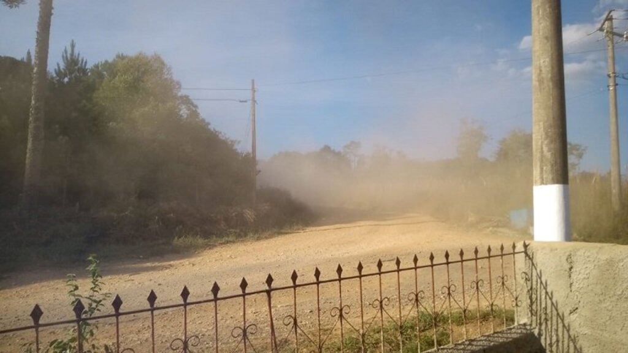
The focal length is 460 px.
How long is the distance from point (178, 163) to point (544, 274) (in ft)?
57.5

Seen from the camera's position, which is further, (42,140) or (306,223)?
(306,223)

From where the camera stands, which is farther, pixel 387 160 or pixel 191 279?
pixel 387 160

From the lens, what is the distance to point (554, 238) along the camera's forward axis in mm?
4535

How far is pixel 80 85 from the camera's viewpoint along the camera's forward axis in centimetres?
1950

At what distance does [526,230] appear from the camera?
1656cm

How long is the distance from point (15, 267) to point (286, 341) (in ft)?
29.5

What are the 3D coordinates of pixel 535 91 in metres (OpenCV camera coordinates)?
(2.25, -0.86, 4.72)

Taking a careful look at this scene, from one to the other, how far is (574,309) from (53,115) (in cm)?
1852

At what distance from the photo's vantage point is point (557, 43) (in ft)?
15.1

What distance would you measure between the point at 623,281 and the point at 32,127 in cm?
1576

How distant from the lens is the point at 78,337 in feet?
9.08

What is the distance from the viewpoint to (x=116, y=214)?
14.9 meters

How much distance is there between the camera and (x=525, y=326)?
462cm

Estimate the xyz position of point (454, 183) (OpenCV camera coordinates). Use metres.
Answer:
(7.97, 0.40, 26.41)

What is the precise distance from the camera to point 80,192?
1731 cm

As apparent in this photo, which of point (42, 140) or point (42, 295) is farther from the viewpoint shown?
point (42, 140)

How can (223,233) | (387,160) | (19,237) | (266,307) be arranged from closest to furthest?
(266,307) < (19,237) < (223,233) < (387,160)

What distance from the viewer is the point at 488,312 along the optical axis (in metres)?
6.01

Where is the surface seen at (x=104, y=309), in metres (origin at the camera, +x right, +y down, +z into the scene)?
(-3.24, 2.05, 7.18)

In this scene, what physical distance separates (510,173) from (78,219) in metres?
18.1

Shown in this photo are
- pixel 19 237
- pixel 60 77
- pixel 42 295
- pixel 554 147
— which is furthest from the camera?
pixel 60 77

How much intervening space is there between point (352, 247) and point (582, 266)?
1057 centimetres
